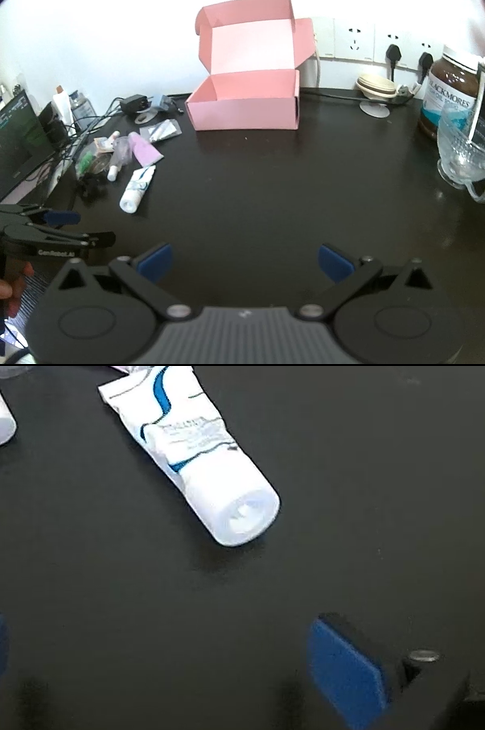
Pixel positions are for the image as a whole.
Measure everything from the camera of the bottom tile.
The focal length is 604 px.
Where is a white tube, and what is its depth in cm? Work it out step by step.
Position in the image: (191, 450)
Edge pixels: (165, 473), (228, 429)
Size in pixels = √((228 − 165)² + (473 − 429)²) = 77 px
Real size ≈ 2.7 cm
Depth = focal length × real size / size in pixels = 604 × 2.7 / 77 = 21.2 cm
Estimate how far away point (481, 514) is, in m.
0.205
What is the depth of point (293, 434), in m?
0.227
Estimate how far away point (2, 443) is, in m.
0.223
